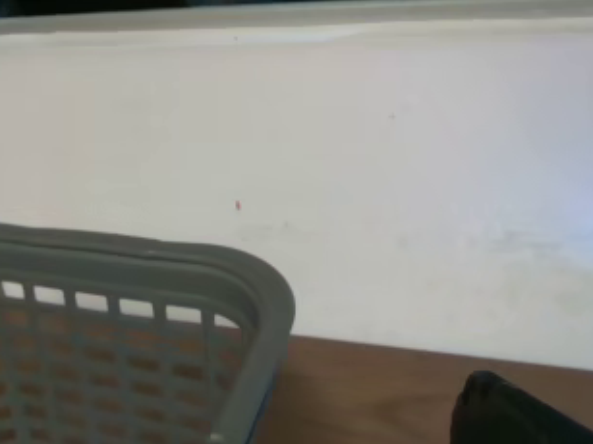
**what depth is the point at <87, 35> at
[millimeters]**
618 mm

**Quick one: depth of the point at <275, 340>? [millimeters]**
327 mm

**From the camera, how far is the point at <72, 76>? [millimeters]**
638 mm

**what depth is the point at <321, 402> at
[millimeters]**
663 mm

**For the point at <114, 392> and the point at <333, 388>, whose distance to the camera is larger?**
the point at <333, 388>

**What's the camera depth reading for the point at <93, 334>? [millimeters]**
430 mm

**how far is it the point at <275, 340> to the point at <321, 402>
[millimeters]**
359 mm

